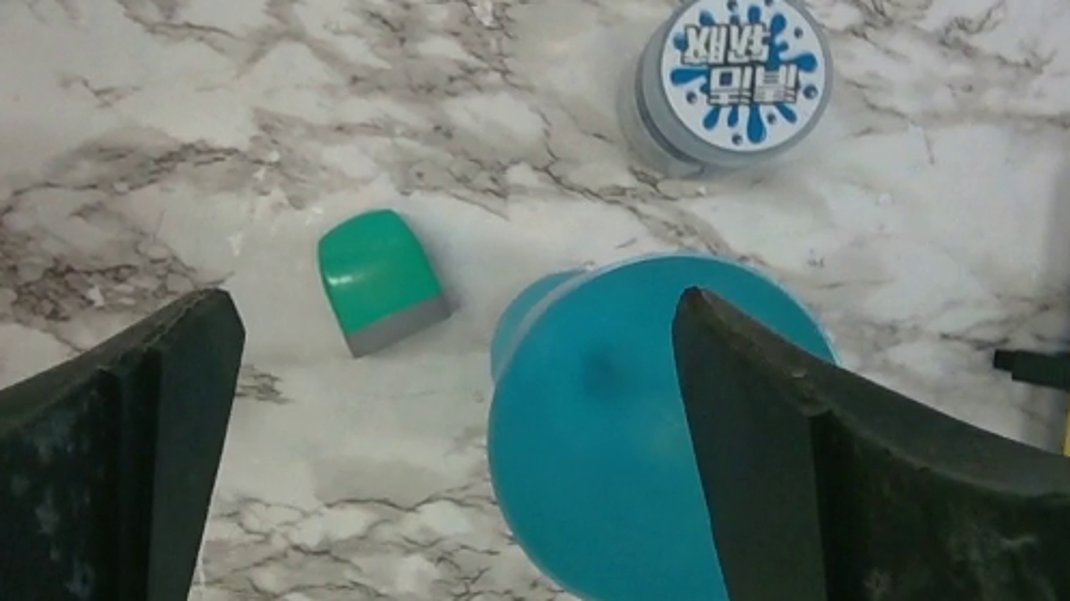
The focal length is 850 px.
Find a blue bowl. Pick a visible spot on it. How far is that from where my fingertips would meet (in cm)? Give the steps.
Where the fingertips would meet: at (451, 313), depth ≈ 14.9 cm
Blue bowl: at (590, 449), depth ≈ 19.5 cm
Ahead = object depth - fingertip depth = 19.5 - 14.9 = 4.6 cm
Right of the fingertips ≈ 3.1 cm
Down from the fingertips ≈ 3.8 cm
Straight-line distance = √(ahead² + right² + down²) = √(4.6² + 3.1² + 3.8²) = 6.7 cm
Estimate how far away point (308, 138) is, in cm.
36.4
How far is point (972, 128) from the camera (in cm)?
36.9
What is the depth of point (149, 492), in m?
0.110
